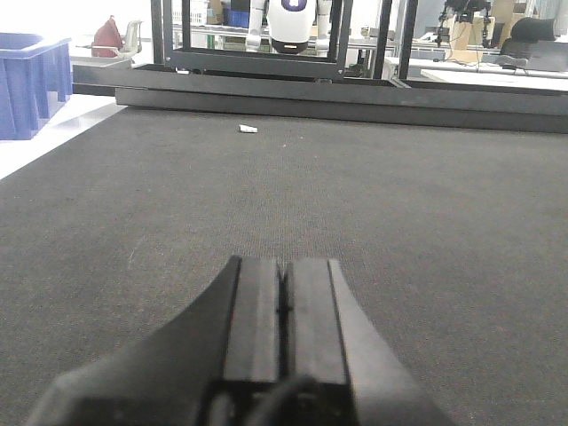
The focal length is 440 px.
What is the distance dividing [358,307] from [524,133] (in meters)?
1.03

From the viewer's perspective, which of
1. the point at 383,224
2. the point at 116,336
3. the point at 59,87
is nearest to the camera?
the point at 116,336

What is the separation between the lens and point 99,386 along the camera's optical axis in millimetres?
61

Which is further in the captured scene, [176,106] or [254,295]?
[176,106]

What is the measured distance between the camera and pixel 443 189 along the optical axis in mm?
620

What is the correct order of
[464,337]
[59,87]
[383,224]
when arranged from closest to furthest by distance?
[464,337], [383,224], [59,87]

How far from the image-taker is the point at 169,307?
0.34m

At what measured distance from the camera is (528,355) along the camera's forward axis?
31.3 cm

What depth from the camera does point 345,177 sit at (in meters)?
0.64

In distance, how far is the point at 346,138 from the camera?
33.28 inches

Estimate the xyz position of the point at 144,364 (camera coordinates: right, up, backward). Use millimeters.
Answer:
(-20, -27, -69)

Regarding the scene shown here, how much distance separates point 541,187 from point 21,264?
676 mm

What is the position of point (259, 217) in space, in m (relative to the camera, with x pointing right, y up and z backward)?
(-0.016, -0.028, -0.496)

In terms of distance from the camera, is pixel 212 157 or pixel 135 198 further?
pixel 212 157

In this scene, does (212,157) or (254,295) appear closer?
(254,295)

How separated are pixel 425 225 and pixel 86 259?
359 millimetres

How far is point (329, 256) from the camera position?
42.4 cm

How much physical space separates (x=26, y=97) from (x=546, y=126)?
1.05 m

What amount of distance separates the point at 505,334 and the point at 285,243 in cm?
20.4

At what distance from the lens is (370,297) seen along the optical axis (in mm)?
365

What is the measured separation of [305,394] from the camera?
72mm

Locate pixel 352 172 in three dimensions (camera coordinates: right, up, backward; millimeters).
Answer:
(120, 31, -661)

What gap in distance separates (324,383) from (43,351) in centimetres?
27.5
